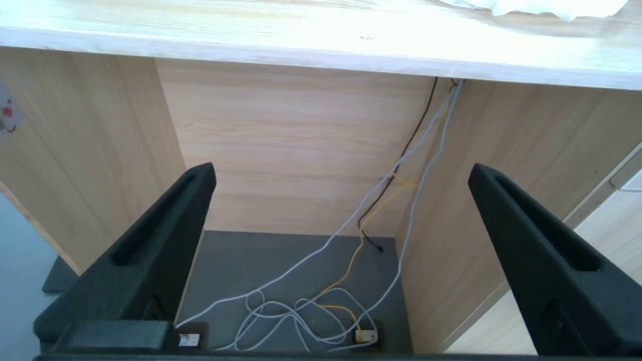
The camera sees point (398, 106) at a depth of 0.908 m.
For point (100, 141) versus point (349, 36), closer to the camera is point (349, 36).
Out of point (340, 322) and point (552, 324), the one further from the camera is point (340, 322).
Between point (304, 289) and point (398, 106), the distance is 0.684 m.
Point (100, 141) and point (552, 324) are 0.742 m apart.
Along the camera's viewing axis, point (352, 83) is 0.861 m out.
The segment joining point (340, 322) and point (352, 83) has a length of 0.752 m.
